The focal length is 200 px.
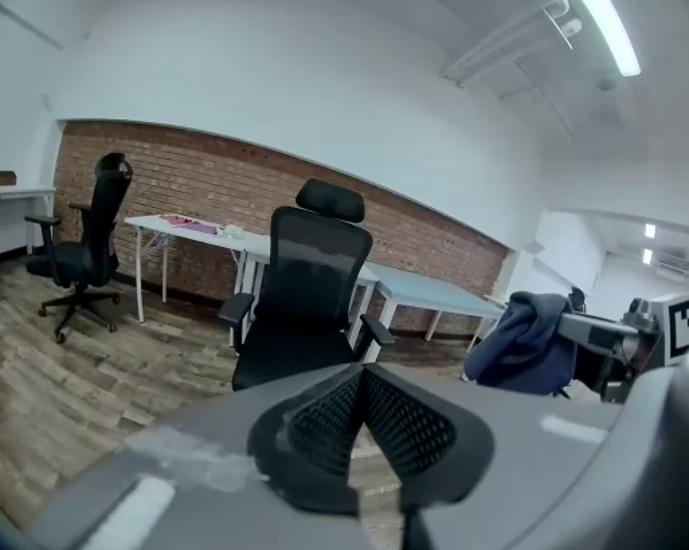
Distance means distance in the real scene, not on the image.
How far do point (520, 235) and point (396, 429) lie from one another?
2969 millimetres

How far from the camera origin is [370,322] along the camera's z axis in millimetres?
863

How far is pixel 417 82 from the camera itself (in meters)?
1.28

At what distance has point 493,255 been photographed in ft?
7.15

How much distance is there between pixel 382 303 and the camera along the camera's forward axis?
200.5 centimetres

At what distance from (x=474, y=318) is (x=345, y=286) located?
2330 millimetres

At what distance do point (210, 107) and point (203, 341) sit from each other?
168.4 cm

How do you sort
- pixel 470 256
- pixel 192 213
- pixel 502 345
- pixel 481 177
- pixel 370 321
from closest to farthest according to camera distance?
pixel 502 345, pixel 370 321, pixel 192 213, pixel 481 177, pixel 470 256

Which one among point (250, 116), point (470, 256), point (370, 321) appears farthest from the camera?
point (470, 256)

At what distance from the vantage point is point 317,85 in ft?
3.85

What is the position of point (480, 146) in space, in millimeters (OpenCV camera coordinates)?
(1361, -1294, 1572)

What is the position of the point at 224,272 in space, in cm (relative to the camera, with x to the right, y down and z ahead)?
(-100.9, -0.9, 159.1)

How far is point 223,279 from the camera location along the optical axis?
5.266 feet

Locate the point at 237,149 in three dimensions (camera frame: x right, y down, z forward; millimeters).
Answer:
(-849, -962, 1322)

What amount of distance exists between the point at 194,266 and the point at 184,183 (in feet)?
2.24

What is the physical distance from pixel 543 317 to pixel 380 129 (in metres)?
1.72

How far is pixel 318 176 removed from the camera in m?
1.52

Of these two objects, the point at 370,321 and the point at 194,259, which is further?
the point at 194,259

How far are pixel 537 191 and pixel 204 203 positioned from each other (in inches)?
146.34

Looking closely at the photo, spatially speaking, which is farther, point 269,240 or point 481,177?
point 481,177

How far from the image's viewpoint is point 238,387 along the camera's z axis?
57.3 cm

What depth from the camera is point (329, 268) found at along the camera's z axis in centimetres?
99.6

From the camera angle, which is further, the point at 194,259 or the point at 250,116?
the point at 194,259
